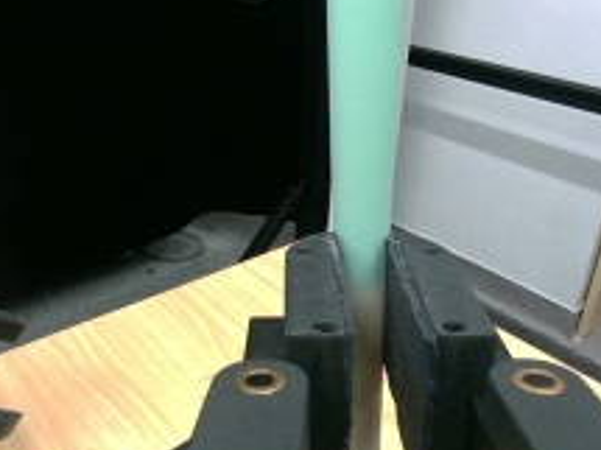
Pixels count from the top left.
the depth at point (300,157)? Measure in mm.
1779 mm

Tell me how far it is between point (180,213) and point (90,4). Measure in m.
0.623 m

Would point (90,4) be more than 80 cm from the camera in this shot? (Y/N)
Y

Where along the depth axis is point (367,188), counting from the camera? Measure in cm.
9.4 cm

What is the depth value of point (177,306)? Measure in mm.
660 mm

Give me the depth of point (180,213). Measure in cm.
178.0 cm

